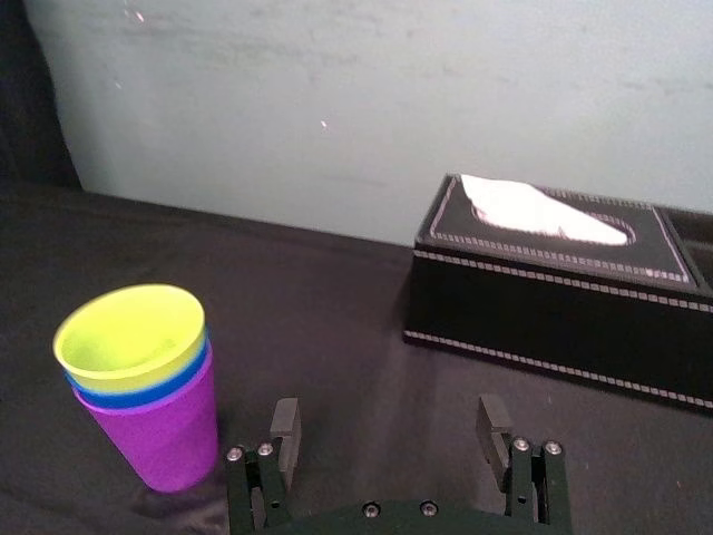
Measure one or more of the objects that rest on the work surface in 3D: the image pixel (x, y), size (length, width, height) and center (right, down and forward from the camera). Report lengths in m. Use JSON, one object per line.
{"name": "purple plastic cup", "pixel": [171, 443], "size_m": [0.057, 0.019, 0.080], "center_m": [-0.095, 0.092, 0.223]}

